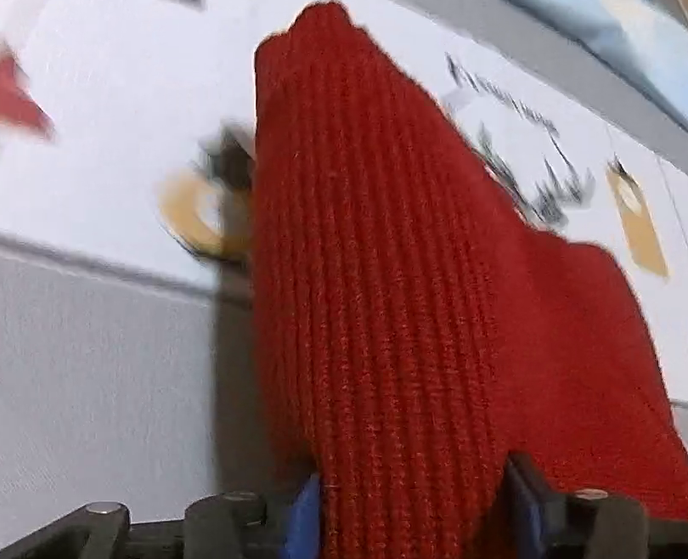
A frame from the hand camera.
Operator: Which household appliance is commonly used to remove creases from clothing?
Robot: An iron
Operator: What distance separates the point at (43, 511) from the camera? (Unit: mm)
Robot: ~204 mm.
Operator: Find the depth of the dark red ribbed knit garment at pixel (403, 290). (Unit: mm)
Robot: ~151 mm.
Operator: Is the point at (115, 240) at less than 190 mm from the camera?
Robot: No.
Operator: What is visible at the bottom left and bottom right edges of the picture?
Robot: Gripper fingers
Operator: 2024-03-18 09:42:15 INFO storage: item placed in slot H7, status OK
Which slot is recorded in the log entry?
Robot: H7
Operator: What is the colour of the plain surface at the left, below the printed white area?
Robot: Grey
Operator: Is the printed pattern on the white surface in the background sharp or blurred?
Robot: Blurred
